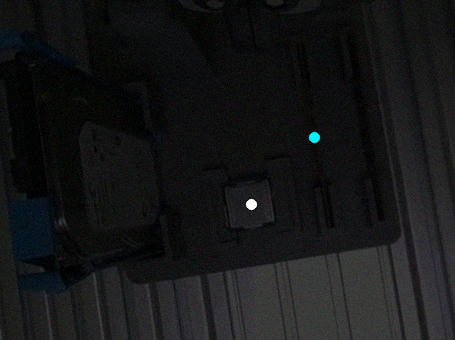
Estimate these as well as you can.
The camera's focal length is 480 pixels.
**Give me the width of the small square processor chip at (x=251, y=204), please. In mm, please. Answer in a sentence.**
Width-wise, the small square processor chip at (x=251, y=204) comes in at 34 millimeters.

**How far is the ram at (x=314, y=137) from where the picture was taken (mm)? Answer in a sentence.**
The depth of the ram at (x=314, y=137) is 359 millimeters.

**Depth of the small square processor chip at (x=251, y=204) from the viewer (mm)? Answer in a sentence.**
Relative to the camera, the small square processor chip at (x=251, y=204) sits at a depth of 347 millimeters.

